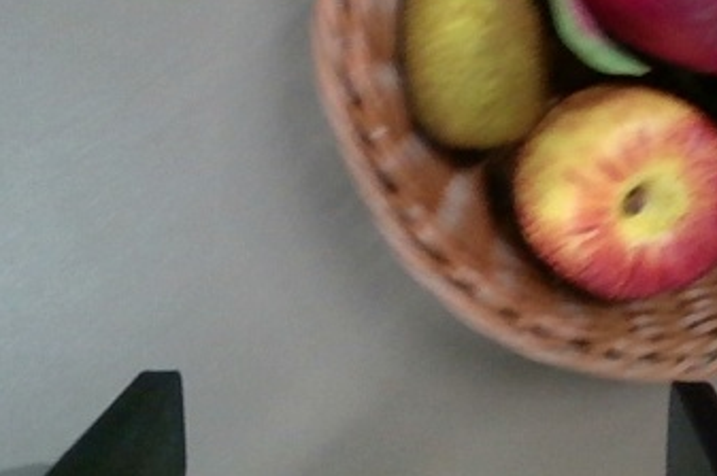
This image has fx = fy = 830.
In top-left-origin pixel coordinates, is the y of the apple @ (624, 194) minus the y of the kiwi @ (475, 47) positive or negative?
positive
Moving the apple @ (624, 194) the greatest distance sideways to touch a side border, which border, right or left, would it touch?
left
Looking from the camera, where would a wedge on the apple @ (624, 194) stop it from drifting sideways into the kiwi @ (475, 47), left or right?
left
